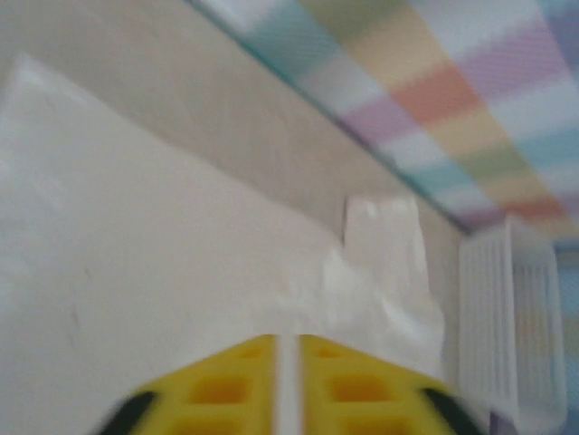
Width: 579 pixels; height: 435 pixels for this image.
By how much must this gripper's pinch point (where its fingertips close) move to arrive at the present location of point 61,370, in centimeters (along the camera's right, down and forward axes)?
(-16.7, 7.8, 17.0)

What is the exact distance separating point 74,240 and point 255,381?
26.6cm

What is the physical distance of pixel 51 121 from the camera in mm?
280

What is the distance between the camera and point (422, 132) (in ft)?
1.675

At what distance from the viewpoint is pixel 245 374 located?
0.233 ft

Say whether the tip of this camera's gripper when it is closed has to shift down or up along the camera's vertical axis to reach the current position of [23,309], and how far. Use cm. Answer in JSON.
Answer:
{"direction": "down", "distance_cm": 3.0}

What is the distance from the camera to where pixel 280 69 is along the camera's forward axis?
46.2 centimetres

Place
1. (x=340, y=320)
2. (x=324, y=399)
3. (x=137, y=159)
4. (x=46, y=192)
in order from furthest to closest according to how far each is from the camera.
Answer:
(x=340, y=320)
(x=137, y=159)
(x=46, y=192)
(x=324, y=399)

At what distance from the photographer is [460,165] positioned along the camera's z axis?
56.0 cm

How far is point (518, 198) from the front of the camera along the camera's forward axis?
607 mm

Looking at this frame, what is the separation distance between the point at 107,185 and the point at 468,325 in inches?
24.49

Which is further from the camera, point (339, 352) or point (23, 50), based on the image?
point (23, 50)

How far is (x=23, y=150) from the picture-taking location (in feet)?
0.872

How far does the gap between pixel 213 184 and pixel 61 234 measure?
0.477 feet

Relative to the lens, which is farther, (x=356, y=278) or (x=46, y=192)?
(x=356, y=278)

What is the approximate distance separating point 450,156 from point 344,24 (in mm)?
277

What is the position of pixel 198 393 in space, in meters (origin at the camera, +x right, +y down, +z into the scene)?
(-0.016, 0.033, 0.067)

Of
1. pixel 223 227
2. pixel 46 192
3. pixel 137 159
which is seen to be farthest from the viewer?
pixel 223 227

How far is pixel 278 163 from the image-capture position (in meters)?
0.428

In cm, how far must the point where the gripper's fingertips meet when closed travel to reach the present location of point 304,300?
33.8

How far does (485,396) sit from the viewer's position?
57.1cm

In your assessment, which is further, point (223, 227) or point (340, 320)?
point (340, 320)

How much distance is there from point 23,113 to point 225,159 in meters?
0.177

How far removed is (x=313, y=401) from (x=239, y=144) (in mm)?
357

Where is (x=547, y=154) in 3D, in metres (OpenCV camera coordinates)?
(0.370, -0.090, 0.494)

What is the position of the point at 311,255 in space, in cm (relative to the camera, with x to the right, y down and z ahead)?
(3.4, 4.5, 44.2)

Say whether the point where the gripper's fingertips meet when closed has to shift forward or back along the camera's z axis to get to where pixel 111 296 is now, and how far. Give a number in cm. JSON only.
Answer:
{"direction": "forward", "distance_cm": 19.9}
